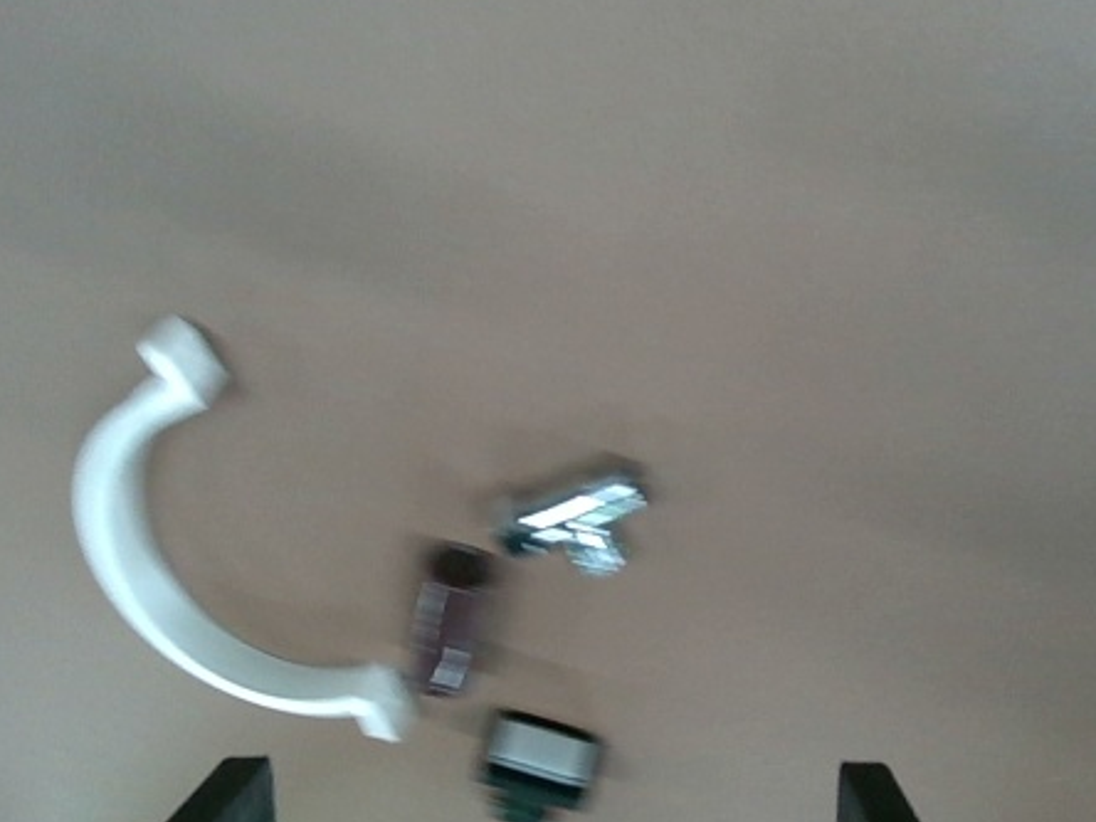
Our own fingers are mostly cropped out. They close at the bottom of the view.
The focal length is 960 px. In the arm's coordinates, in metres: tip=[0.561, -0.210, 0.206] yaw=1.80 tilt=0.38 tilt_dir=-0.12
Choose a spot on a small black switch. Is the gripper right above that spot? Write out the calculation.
Small black switch: pixel (539, 759)
Where the gripper would land: (662, 376)
Error right in the picture ≈ -0.053 m
Error up in the picture ≈ -0.177 m
Picture right, in the arm's axes = (cos(yaw), sin(yaw)) = (cos(1.80), sin(1.80)) = (-0.227, 0.974)
Picture up, in the arm's axes = (-sin(yaw), cos(yaw)) = (-0.974, -0.227)
Move = error right × picture right + error up × picture up = -0.053 × (-0.227, 0.974) + (-0.177) × (-0.974, -0.227) = (0.184, -0.011) m
New position = tip + move = (0.561, -0.210) + (0.184, -0.011) = (0.745, -0.221) m
Length of the move = √(0.184² + (-0.011)²) = 0.184 m
Lined up (within 0.02 m)? 0.184 ≥ 0.02, so no
